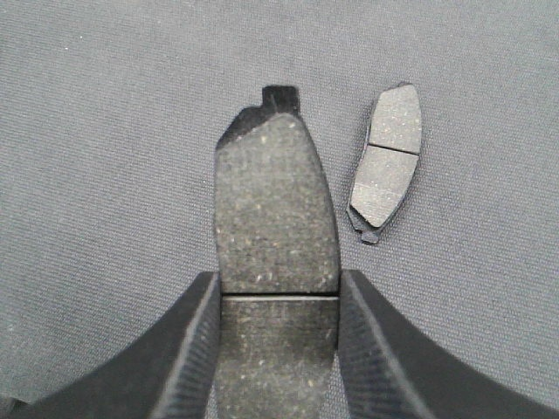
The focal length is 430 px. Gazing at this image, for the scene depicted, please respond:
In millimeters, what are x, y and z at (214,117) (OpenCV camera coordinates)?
(-46, -57, 313)

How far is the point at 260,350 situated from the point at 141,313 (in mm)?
174

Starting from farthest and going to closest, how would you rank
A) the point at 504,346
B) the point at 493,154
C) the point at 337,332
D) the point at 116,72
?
the point at 116,72 → the point at 493,154 → the point at 504,346 → the point at 337,332

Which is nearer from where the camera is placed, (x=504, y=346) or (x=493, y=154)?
(x=504, y=346)

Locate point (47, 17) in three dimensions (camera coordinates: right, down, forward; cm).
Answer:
(-18.7, -14.4, 35.3)

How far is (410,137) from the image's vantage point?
0.281 meters

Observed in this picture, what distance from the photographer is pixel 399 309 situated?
26.3cm

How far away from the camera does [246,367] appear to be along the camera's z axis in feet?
0.414

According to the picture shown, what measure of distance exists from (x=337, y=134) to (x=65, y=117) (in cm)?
20.0

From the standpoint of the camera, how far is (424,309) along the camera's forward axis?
262mm

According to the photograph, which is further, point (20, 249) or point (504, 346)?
point (20, 249)

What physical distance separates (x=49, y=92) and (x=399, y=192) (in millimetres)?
267

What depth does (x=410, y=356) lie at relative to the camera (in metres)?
0.076

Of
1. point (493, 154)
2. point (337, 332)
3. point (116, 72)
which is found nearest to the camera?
point (337, 332)

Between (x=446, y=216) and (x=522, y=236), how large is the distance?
4.6cm

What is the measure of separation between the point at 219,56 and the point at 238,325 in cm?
25.2

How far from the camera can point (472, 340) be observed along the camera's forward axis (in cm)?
25.4

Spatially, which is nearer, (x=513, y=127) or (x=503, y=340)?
(x=503, y=340)

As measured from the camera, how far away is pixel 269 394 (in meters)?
0.127

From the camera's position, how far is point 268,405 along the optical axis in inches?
5.03

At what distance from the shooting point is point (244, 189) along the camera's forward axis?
12.0cm

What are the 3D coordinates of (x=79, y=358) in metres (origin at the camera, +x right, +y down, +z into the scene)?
(-0.124, 0.101, 0.271)

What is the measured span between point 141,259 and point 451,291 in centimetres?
19.7
